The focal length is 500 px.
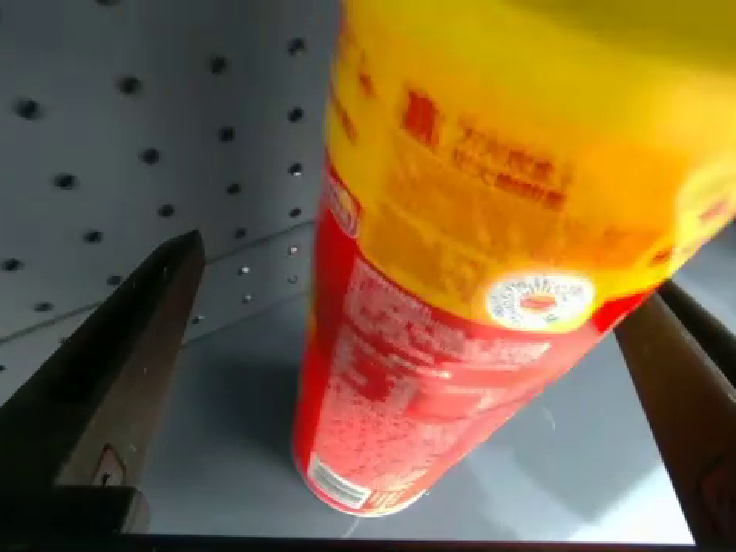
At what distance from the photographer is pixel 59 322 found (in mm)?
176

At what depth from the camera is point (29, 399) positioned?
2.94 inches

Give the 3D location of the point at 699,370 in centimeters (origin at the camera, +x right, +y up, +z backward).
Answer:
(5.7, -1.6, -8.8)

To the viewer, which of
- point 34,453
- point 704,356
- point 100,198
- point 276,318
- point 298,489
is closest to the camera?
point 34,453

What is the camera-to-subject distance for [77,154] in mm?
135

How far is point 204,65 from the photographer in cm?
13.7

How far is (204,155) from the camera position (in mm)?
160

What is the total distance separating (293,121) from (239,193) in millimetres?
32

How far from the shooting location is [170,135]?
0.483 ft

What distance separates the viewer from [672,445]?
0.10 m

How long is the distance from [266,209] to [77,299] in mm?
74

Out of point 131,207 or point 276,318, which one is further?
point 276,318

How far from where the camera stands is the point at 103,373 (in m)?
0.08

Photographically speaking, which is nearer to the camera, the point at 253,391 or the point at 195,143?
the point at 195,143

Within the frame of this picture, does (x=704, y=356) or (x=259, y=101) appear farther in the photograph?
(x=259, y=101)

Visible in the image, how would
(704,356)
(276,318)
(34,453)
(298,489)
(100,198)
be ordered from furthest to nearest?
(276,318), (298,489), (100,198), (704,356), (34,453)

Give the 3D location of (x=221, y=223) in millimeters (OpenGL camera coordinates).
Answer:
(-55, 20, -186)

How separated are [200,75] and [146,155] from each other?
0.03 metres

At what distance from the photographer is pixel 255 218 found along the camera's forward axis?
19.5cm

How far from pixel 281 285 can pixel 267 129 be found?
90 mm

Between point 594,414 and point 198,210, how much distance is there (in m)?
0.20

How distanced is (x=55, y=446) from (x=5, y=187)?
0.310ft

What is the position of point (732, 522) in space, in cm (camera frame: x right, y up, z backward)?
(5.7, -3.9, -8.0)
